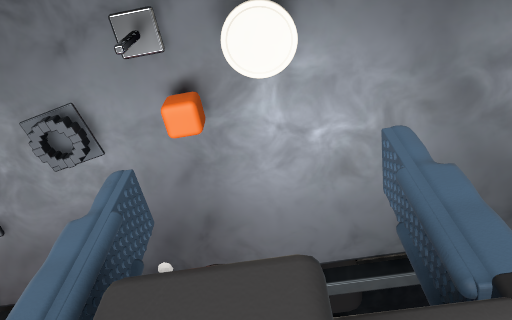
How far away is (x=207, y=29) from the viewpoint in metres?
0.457

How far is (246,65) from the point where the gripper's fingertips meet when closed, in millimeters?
292

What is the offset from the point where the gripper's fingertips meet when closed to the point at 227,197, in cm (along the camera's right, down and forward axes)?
(-4.3, 4.7, 41.8)

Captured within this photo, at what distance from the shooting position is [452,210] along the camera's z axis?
0.333 feet

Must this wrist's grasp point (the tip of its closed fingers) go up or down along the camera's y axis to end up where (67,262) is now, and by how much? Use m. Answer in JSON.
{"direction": "down", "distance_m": 0.021}

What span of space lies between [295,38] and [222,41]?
0.076m

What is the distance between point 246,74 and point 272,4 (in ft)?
0.251

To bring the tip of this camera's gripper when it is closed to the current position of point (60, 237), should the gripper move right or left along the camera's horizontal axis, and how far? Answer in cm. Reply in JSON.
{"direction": "left", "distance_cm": 6.2}

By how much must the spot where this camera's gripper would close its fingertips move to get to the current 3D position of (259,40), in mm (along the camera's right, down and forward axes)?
(2, -132, 257)

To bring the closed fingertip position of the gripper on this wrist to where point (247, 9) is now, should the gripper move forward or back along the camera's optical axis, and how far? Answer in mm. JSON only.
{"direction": "forward", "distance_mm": 242}

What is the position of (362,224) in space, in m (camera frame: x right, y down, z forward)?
(0.161, 0.097, 0.601)

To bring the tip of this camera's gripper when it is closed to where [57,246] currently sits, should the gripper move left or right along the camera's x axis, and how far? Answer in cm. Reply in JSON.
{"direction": "left", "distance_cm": 6.1}

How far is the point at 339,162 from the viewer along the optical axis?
21.51 inches

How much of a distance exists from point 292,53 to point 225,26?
7.5 centimetres

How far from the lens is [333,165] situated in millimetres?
549

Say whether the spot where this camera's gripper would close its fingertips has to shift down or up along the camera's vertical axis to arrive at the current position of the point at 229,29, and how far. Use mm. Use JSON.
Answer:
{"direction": "up", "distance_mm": 142}

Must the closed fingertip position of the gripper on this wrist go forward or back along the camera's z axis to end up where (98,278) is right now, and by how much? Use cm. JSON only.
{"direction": "back", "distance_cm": 4.1}

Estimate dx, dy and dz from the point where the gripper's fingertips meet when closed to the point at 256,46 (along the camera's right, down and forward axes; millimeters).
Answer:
(-1, -127, 261)

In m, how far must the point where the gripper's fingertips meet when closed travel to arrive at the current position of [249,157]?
0.385

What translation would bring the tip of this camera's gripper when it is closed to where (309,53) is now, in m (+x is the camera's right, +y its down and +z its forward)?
(0.062, -0.133, 0.313)
